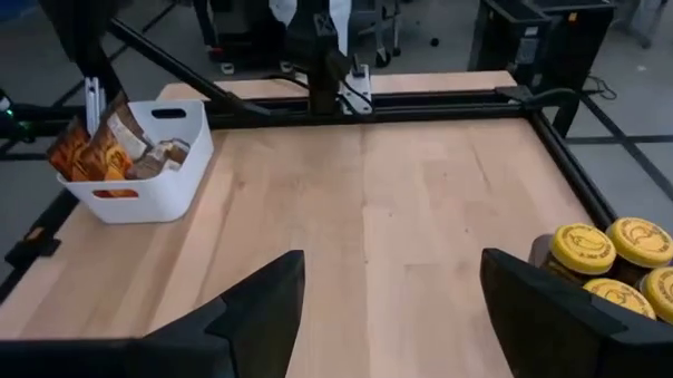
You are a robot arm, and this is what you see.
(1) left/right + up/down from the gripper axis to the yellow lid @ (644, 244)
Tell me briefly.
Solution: Move the gripper 23.1 cm right and 8.4 cm down.
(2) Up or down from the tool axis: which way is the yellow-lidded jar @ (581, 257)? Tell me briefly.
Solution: Move the gripper down.
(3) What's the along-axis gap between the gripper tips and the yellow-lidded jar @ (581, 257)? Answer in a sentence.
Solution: Projected onto the approach axis, the distance from the fingertips to the yellow-lidded jar @ (581, 257) comes to 16.8 cm.
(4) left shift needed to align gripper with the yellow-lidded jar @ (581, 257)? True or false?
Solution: false
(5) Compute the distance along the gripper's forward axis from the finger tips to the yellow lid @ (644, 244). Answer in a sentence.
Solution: The along-axis distance from the fingertips to the yellow lid @ (644, 244) works out to 17.6 cm.
